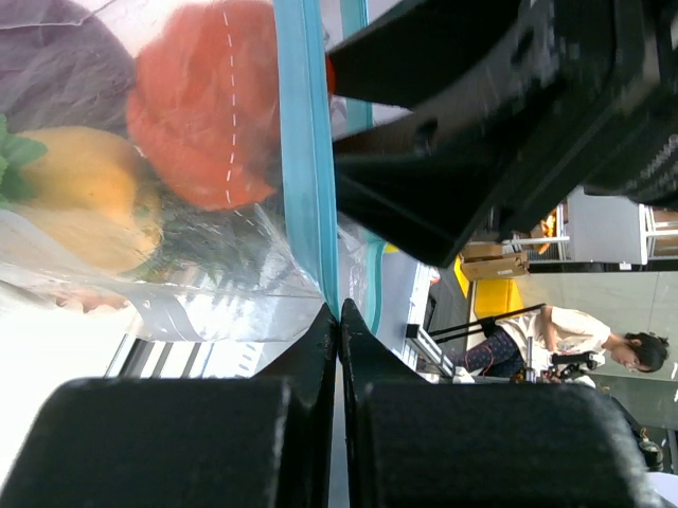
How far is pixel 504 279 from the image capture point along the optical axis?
4.398 m

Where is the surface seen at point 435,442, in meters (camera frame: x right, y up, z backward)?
(0.007, -0.015, -0.031)

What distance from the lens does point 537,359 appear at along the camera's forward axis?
2360 millimetres

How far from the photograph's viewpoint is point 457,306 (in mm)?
4046

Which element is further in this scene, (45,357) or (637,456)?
(45,357)

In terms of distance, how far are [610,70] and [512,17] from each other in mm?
66

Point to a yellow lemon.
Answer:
[85, 196]

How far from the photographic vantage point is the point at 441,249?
0.164 metres

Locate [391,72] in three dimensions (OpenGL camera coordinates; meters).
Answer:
(0.021, 0.076, -0.174)

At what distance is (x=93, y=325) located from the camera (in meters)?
0.314

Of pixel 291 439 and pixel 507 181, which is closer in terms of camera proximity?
pixel 291 439

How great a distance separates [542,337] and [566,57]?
2667mm

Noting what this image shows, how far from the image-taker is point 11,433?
266 mm

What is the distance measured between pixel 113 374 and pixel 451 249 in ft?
0.965

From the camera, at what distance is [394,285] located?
0.790 m

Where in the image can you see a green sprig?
(11, 159)

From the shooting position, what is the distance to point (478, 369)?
8.500ft

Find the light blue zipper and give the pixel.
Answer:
(307, 159)

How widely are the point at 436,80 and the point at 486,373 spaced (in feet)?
9.000

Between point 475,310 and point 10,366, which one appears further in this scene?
point 475,310
